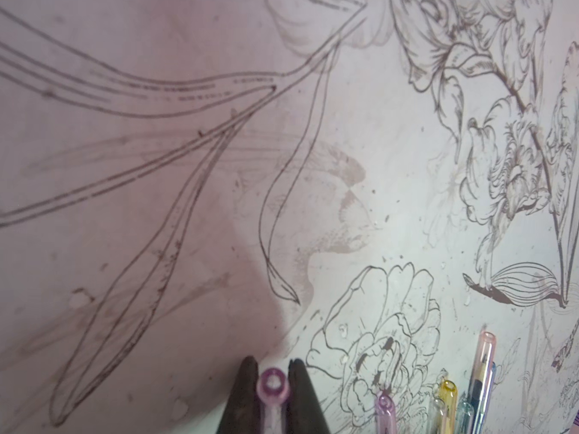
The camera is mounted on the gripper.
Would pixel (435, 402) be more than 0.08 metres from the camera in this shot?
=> yes
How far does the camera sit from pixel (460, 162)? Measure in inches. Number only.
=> 5.7
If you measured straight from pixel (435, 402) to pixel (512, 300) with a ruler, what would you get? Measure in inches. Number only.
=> 4.0
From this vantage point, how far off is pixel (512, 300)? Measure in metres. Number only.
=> 0.233
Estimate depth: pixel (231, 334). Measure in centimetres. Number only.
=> 8.9
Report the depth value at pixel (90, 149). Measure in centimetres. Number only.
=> 5.8
